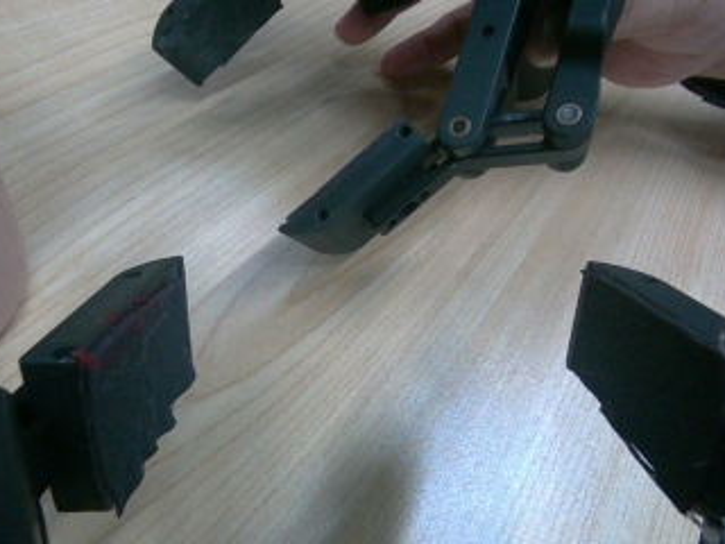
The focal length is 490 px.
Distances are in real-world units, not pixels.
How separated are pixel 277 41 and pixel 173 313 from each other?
0.552ft

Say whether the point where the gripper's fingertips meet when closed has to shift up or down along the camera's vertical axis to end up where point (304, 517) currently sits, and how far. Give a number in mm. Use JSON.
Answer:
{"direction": "down", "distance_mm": 48}

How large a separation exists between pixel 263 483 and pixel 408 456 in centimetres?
3.7

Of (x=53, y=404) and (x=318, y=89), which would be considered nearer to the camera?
(x=53, y=404)

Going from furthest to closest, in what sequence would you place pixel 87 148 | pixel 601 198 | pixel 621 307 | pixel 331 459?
pixel 601 198, pixel 87 148, pixel 331 459, pixel 621 307

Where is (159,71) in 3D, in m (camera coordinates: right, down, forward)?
(-0.077, -0.076, 0.181)

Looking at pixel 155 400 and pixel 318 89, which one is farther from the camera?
pixel 318 89

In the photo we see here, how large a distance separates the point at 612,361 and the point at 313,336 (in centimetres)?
7.6

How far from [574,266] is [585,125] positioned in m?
0.09

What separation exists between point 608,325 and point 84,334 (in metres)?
0.08

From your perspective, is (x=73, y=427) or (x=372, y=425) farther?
(x=372, y=425)

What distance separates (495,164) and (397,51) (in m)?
0.12

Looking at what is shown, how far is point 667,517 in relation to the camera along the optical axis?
13.6 cm

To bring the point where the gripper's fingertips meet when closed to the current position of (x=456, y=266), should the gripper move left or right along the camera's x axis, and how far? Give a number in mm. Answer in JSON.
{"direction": "right", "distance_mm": 28}

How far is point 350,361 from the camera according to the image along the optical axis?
0.14 m

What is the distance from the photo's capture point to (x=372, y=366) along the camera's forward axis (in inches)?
5.40

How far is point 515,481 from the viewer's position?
13.0cm

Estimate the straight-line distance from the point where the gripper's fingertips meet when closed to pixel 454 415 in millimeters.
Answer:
44

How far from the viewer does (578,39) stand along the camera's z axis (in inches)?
4.32

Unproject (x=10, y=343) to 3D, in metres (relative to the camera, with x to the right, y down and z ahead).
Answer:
(-0.084, 0.017, 0.112)

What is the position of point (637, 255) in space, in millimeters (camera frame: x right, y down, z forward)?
(107, -7, 197)

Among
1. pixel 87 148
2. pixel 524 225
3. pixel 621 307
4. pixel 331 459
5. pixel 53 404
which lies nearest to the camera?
pixel 53 404

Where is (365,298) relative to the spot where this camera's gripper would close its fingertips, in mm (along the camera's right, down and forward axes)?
(-2, 0, 36)

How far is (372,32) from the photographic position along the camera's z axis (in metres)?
0.20

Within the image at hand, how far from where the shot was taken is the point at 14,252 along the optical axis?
0.358 feet

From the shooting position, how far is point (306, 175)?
17.2 centimetres

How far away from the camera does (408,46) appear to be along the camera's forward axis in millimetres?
210
